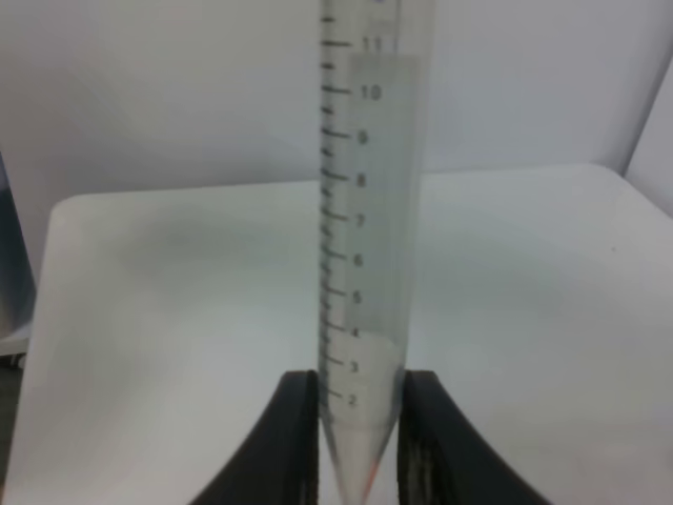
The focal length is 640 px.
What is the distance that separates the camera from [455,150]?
66.2 cm

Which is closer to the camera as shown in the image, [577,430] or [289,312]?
[577,430]

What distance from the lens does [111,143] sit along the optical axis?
585 mm

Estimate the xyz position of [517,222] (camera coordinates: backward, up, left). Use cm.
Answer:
(-59.7, 2.9, -16.6)

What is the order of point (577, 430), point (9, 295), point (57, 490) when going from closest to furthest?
point (57, 490), point (577, 430), point (9, 295)

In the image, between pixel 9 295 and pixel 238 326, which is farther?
pixel 9 295

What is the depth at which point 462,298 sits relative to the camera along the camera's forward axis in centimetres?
50.0

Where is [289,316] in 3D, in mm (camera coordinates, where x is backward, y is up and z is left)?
(-466, -46, 36)

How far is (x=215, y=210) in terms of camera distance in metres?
0.569

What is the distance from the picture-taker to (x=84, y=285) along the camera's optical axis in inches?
18.62

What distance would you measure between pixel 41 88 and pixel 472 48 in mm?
379

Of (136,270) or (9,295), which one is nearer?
(136,270)

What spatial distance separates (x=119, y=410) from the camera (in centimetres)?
38.6

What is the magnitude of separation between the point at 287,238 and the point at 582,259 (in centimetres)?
25.5

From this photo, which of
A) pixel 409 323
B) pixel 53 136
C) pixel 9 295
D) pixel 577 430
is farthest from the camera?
pixel 9 295

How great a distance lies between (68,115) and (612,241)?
495mm

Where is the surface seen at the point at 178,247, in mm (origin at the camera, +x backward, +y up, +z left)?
(-520, 5, 130)

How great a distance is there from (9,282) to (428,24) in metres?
0.690

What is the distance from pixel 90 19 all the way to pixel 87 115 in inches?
3.31

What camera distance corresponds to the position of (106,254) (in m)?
0.505

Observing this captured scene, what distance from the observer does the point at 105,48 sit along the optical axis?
53.2 centimetres

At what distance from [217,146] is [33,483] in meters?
0.351

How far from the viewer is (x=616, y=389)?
43.8cm
